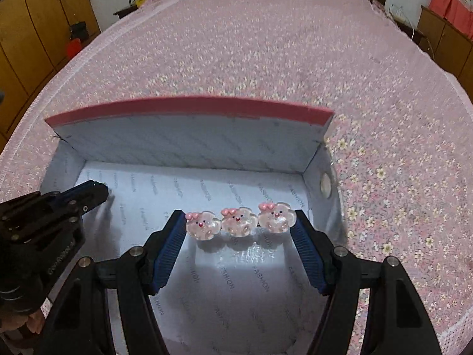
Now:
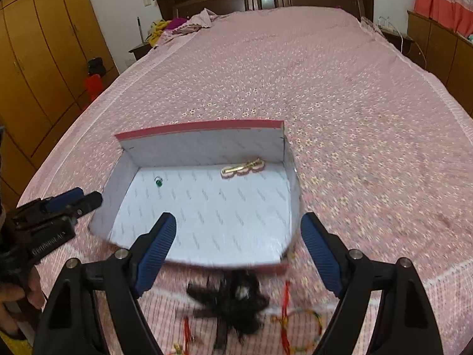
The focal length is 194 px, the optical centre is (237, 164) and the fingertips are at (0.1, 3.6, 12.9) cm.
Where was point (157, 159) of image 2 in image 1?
[106, 152]
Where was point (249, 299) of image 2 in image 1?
out of view
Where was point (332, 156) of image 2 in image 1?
[377, 175]
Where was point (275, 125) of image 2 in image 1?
[314, 120]
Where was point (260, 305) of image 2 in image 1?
out of view
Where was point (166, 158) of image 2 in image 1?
[118, 153]
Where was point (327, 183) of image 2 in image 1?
[367, 219]
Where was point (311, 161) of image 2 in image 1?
[347, 178]
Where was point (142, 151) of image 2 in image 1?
[84, 141]
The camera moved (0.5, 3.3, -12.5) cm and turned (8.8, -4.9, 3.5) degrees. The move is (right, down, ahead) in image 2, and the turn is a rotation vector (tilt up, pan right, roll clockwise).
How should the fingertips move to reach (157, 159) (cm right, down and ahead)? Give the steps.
Match in image 1: (106, 152)
Lens distortion: noticeable, but triangulation still works here
With the camera's turn undone = (106, 152) rotated by (-8.8, 4.9, -3.5) degrees = (129, 189)
Shift in y = 189 - 159 = 30 px
Pixels from centre = 189 - 164 = 25 px
Depth = (focal length * move down - pixels from centre * move ahead) / shift = (194 * 3.3 - 25 * (-12.5)) / 30 = (640.2 - (-312.5)) / 30 = 952.7 / 30 = 31.8 cm
Right of the camera ~ -13.8 cm
Down from the camera ~ -0.9 cm
Offset = (right, down, depth) - fingertips = (-13.8, -0.9, 31.8) - (0.1, 3.6, 12.9) = (-13.9, -4.5, 18.9) cm
Would the fingertips close on that exact spot? no
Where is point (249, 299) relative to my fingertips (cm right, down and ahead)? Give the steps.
Match in image 1: out of view, so can't triangulate
Depth by eye ~ 14.8 cm
Right of the camera ~ 1.1 cm
Down from the camera ~ 12.6 cm
Offset = (right, down, depth) - fingertips = (1.1, 12.6, 14.8) - (0.1, 3.6, 12.9) = (1.0, 9.0, 1.9) cm
Would the fingertips close on that exact spot? no
